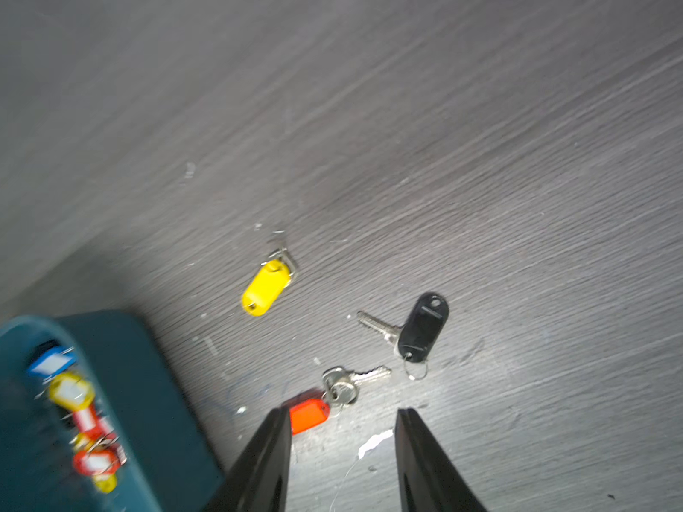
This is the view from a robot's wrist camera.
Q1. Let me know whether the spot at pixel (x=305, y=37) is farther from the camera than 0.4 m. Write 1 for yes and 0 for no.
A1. 0

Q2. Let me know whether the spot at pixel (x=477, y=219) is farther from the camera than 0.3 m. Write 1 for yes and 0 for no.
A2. 0

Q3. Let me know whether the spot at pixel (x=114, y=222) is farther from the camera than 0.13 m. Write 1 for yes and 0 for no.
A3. 1

